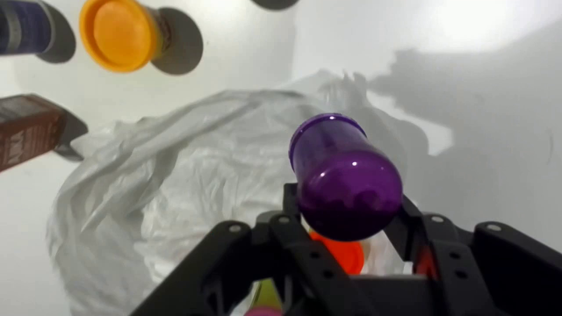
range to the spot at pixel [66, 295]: 27.1 centimeters
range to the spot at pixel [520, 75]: 24.3 centimeters
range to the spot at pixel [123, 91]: 28.8 centimeters
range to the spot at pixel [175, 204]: 31.8 centimeters
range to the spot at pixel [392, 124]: 26.9 centimeters
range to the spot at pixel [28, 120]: 26.3 centimeters
